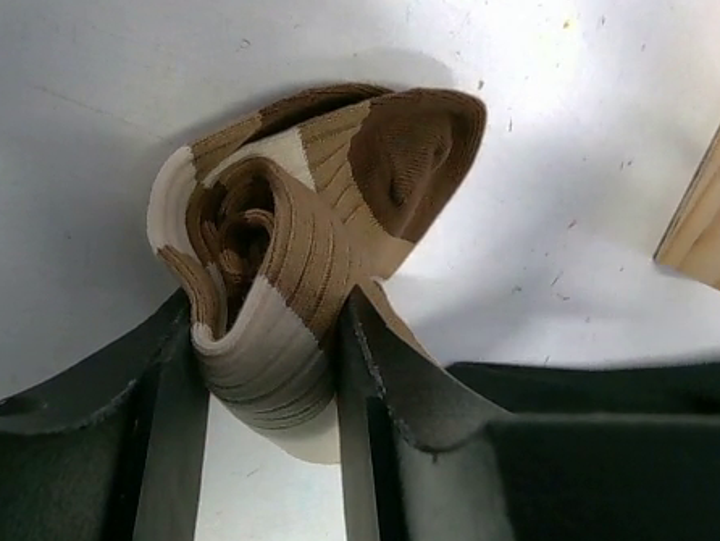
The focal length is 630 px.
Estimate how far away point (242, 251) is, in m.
0.137
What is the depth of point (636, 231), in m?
0.314
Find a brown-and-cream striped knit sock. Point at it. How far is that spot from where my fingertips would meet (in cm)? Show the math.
Where the fingertips would meet: at (277, 292), depth ≈ 14.9 cm
Brown-and-cream striped knit sock: at (299, 204), depth ≈ 13.1 cm
Forward = object depth - fingertip depth = 13.1 - 14.9 = -1.8 cm
Right of the fingertips ≈ 0.5 cm
Down from the fingertips ≈ -2.0 cm
Total distance = √(forward² + right² + down²) = √((-1.8)² + 0.5² + (-2.0)²) = 2.7 cm
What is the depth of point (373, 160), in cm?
15.9
